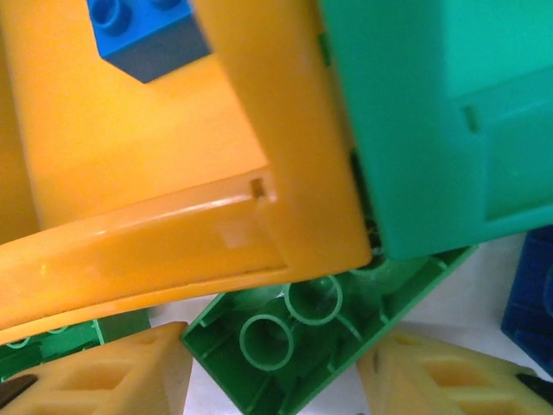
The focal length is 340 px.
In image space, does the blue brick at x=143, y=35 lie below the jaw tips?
no
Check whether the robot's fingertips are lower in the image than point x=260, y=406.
no
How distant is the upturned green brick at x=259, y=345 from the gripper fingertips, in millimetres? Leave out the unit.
8
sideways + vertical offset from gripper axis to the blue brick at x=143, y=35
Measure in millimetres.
left by 34, then up by 75
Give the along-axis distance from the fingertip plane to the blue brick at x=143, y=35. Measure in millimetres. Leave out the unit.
28
